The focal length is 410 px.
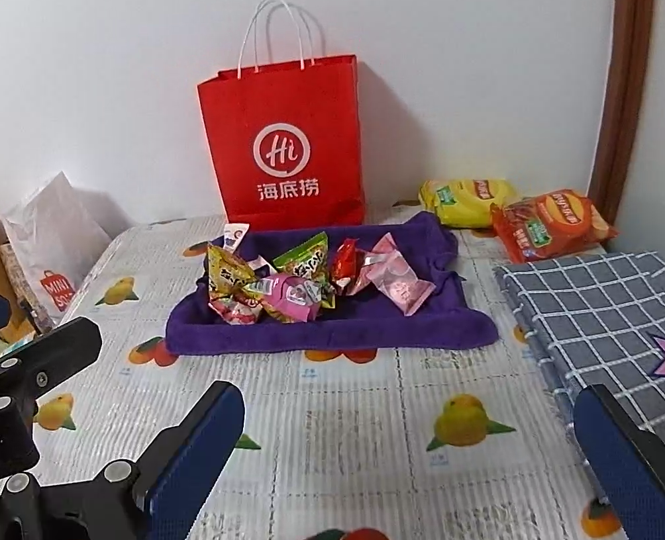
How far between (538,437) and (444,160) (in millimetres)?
519

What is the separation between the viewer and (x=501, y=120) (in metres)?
0.645

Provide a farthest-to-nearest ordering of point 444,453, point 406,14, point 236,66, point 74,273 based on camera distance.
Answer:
point 74,273 → point 236,66 → point 406,14 → point 444,453

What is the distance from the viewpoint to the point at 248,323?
50.0 cm

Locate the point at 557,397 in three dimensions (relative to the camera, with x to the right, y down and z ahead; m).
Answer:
(0.220, 0.130, 0.349)

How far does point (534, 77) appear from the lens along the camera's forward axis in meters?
0.588

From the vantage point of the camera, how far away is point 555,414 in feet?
1.128

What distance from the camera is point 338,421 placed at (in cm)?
38.4

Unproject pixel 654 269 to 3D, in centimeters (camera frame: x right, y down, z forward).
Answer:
(45.1, -0.2, 44.8)

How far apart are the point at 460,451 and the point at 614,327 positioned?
0.786ft

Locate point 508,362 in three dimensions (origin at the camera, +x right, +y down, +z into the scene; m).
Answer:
(0.189, 0.102, 0.409)

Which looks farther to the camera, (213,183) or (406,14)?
(213,183)

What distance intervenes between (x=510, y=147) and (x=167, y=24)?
653 millimetres

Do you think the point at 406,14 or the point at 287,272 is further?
the point at 406,14

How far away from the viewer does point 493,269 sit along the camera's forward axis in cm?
52.1

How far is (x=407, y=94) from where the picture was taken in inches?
24.87

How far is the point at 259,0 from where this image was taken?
539 millimetres

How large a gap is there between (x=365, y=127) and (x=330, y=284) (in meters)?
0.313

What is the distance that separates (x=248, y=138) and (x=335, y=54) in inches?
7.79

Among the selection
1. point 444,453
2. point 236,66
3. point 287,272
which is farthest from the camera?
point 236,66

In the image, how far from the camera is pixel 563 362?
1.169 feet

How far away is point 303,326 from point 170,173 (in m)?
0.473

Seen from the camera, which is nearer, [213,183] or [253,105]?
[253,105]
